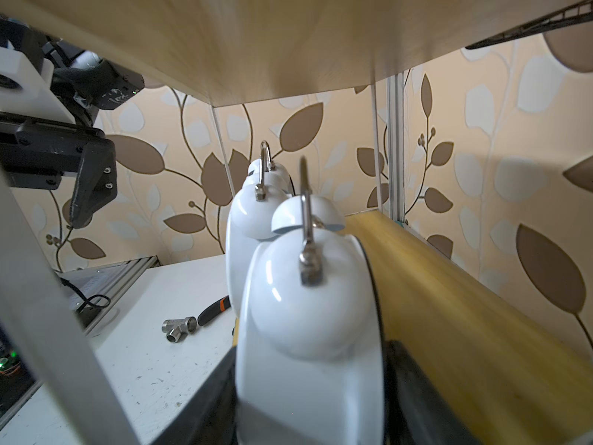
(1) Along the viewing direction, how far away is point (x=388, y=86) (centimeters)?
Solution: 62.7 cm
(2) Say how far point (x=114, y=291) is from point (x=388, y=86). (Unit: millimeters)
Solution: 827 mm
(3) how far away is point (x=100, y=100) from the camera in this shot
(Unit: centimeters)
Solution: 30.9 cm
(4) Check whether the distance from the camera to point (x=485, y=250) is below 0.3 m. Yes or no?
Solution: no
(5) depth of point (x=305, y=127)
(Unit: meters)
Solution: 0.662 m
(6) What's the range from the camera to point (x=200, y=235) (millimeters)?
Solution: 746 mm
